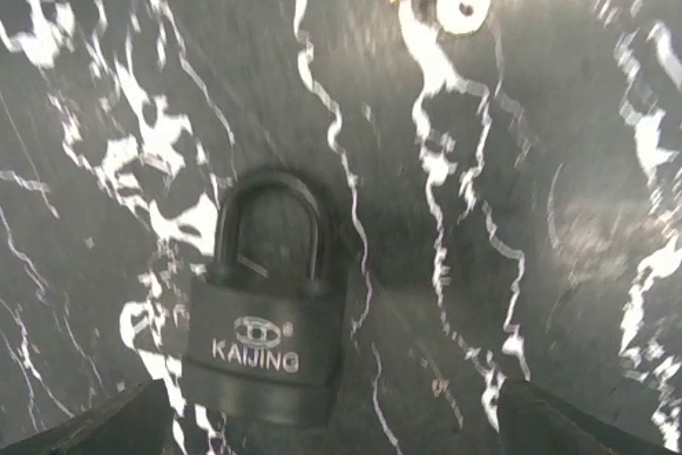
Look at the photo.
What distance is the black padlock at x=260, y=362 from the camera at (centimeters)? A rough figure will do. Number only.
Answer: 21
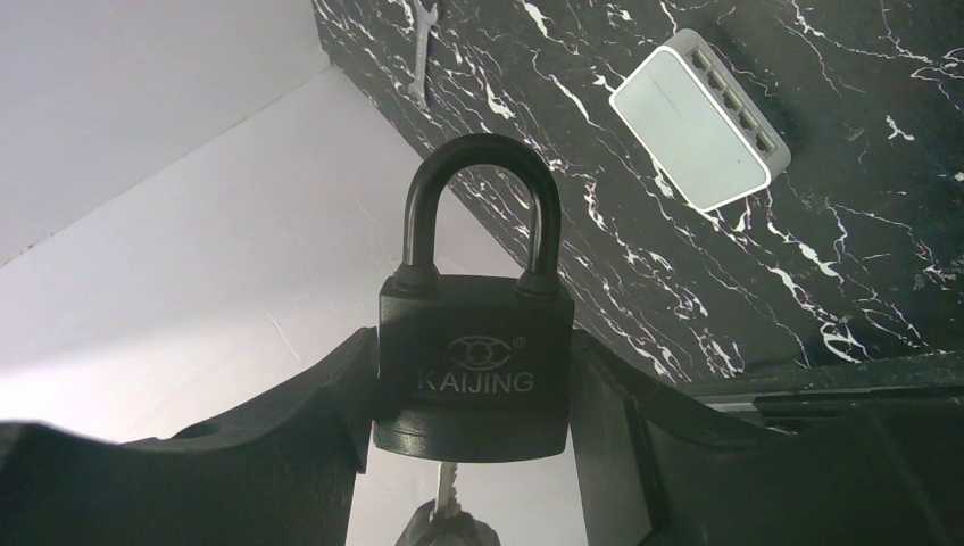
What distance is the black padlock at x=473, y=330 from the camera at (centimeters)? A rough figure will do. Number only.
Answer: 13
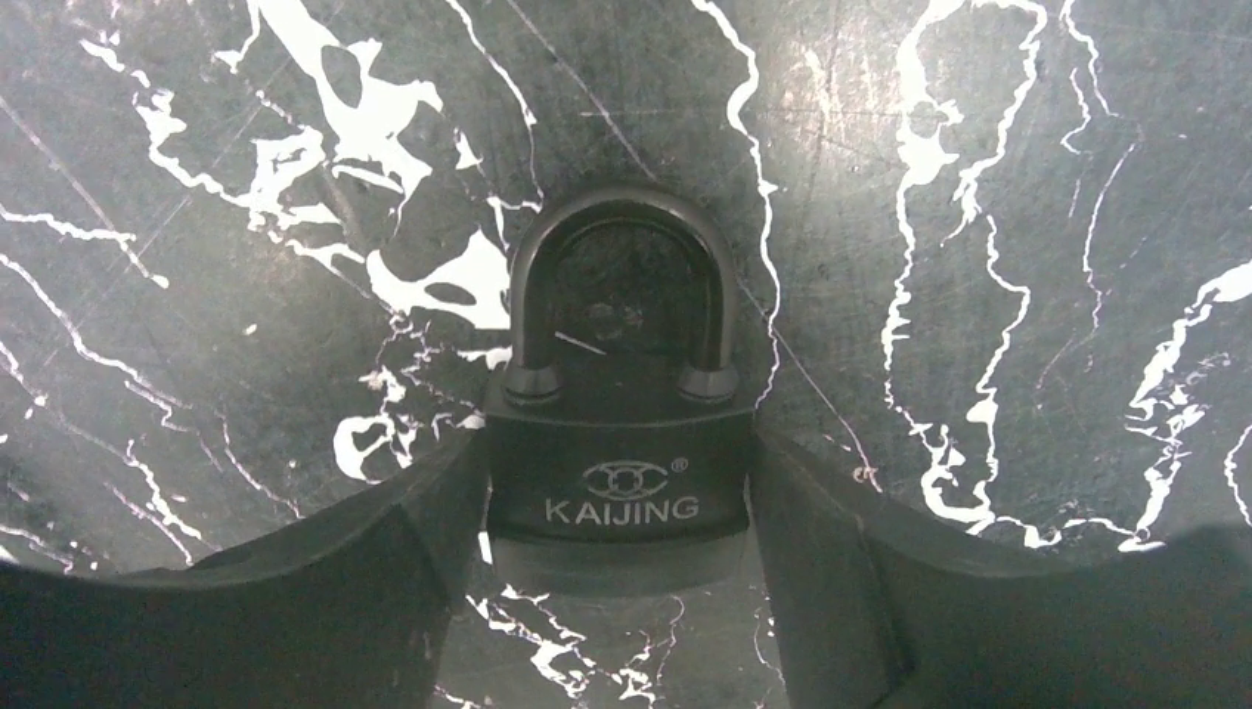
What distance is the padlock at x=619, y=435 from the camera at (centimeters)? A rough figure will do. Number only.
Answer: 12
